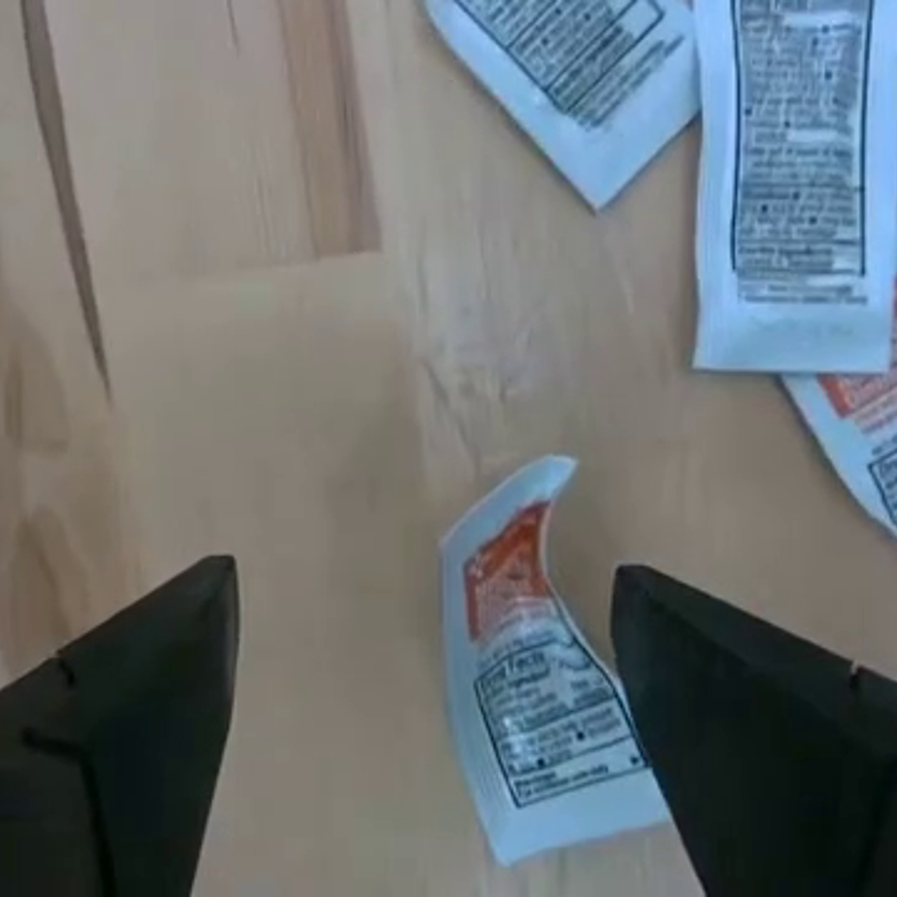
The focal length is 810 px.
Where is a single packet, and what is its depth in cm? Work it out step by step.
Pixel: (541, 673)
Edges: (485, 493), (578, 840)
Size in pixels = sqrt((578 - 485)^2 + (840 - 493)^2) = 359 px
True size ≈ 5.8 cm
Depth = focal length * true size / size in pixels = 810 * 5.8 / 359 = 13.1 cm
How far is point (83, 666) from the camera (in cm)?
7.3
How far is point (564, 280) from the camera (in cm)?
12.2
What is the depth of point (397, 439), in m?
0.123
